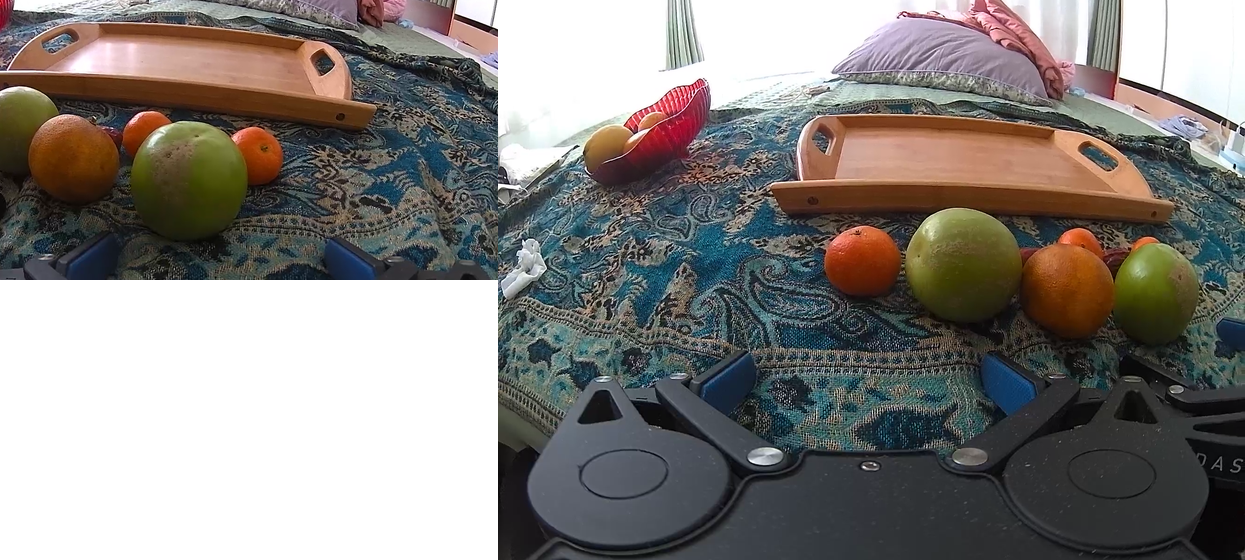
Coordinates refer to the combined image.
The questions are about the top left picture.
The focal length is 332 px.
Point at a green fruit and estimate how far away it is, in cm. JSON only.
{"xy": [189, 180], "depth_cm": 13.6}
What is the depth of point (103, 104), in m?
0.278
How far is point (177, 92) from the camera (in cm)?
26.8
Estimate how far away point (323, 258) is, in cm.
14.5
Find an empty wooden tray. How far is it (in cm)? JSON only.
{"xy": [181, 63], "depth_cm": 36.2}
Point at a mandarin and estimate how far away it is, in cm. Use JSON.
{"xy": [259, 156], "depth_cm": 18.9}
